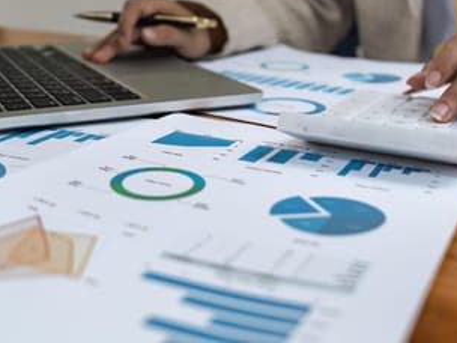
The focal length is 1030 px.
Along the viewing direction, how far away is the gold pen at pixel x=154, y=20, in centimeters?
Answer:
85.5 cm
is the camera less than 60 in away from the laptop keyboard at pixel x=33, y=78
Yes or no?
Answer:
yes
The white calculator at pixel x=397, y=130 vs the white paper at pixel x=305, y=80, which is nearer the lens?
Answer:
the white calculator
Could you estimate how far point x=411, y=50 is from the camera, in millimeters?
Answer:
1045 mm
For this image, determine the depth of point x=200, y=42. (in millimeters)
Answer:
861 mm
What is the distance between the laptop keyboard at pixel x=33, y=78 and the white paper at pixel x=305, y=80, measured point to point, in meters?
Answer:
0.203 m
